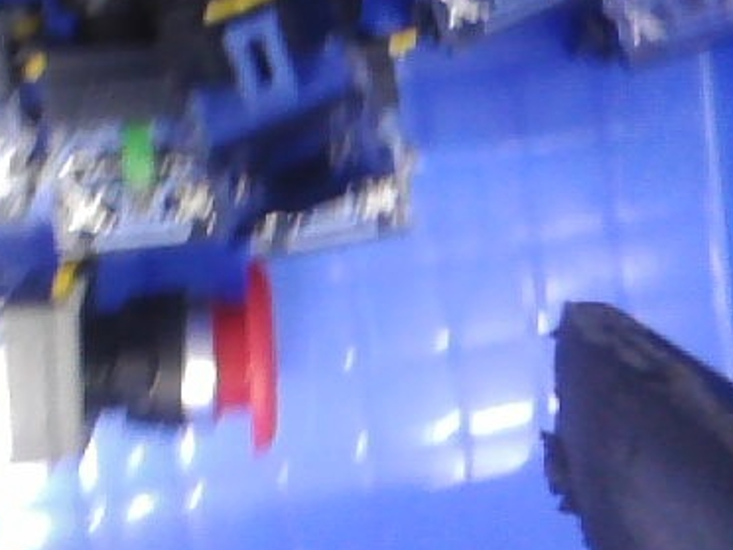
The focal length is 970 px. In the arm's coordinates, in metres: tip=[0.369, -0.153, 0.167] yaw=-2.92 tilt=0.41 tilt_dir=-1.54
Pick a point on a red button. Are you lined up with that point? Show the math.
Red button: pixel (168, 359)
Where the gripper would land: (212, 341)
Offset right in the picture ≈ -0.009 m
Offset up in the picture ≈ -0.003 m
Picture right, in the arm's axes = (cos(yaw), sin(yaw)) = (cos(-2.92), sin(-2.92)) = (-0.976, -0.220)
Picture up, in the arm's axes = (-sin(yaw), cos(yaw)) = (0.220, -0.976)
Move = offset right · picture right + offset up · picture up = -0.009 · (-0.976, -0.220) + (-0.003) · (0.220, -0.976) = (0.008, 0.005) m
New position = tip + move = (0.369, -0.153) + (0.008, 0.005) = (0.377, -0.148) m
Distance to move = √(0.008² + 0.005²) = 0.009 m
Lined up (within 0.02 m)? 0.009 < 0.02, so yes
